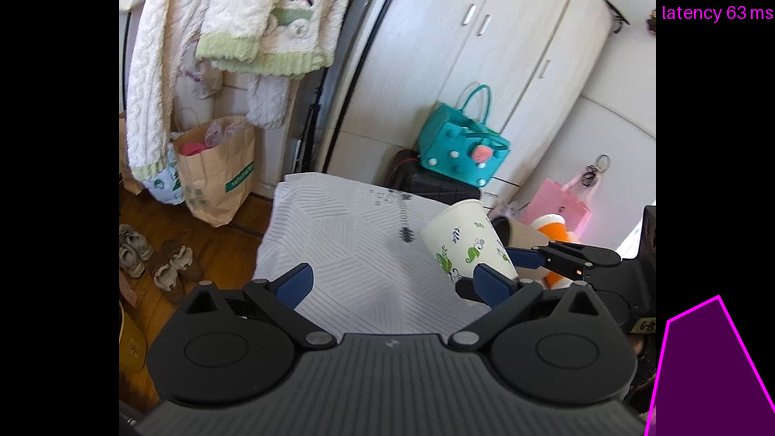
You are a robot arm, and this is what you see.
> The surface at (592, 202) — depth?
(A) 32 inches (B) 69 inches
(A) 32 inches
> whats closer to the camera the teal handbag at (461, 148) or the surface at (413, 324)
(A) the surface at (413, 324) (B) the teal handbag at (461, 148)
(A) the surface at (413, 324)
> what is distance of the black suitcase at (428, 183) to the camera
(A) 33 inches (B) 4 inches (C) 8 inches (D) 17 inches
(A) 33 inches
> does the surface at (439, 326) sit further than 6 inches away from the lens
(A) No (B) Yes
(B) Yes
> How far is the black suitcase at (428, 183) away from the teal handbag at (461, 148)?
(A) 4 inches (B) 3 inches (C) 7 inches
(C) 7 inches
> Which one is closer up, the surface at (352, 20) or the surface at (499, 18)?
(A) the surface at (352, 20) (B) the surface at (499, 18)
(B) the surface at (499, 18)
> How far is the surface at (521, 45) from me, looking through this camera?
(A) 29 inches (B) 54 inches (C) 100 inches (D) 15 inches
(A) 29 inches
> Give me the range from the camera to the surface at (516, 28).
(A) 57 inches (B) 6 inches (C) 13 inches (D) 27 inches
(D) 27 inches
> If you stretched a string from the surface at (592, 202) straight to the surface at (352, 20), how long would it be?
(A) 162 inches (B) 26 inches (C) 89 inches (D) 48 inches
(D) 48 inches
